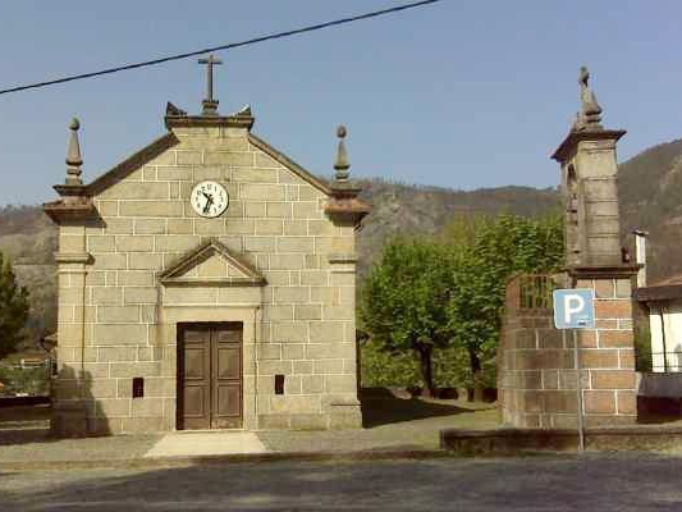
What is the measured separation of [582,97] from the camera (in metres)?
17.2

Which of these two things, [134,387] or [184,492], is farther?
[134,387]

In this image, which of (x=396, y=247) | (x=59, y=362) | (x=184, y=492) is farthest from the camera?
(x=396, y=247)

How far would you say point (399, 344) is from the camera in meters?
39.6

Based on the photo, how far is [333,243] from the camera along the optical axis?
19844 mm

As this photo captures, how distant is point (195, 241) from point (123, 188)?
85.7 inches

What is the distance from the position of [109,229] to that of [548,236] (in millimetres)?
21979

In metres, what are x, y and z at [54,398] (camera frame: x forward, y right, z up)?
(18.35, -6.71, -3.34)

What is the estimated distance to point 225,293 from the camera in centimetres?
1923

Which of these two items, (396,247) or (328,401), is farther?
(396,247)

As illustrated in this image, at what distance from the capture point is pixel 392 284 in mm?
40462

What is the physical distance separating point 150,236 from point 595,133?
10.5 meters

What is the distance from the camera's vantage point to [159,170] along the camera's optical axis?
19.5 meters

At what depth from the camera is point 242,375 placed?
63.1 ft

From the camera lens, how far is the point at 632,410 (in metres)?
16.3

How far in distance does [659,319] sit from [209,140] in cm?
1579

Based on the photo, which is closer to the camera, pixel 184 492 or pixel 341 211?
pixel 184 492

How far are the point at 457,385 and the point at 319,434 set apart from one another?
23.3 metres

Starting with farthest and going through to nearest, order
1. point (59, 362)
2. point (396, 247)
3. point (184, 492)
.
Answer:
point (396, 247), point (59, 362), point (184, 492)

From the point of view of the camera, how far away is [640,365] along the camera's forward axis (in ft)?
140

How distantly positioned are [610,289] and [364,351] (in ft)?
107

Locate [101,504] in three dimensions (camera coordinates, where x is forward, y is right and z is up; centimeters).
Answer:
(926, -282, -294)

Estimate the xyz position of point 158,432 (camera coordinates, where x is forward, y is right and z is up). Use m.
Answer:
(18.66, -4.34, -4.18)
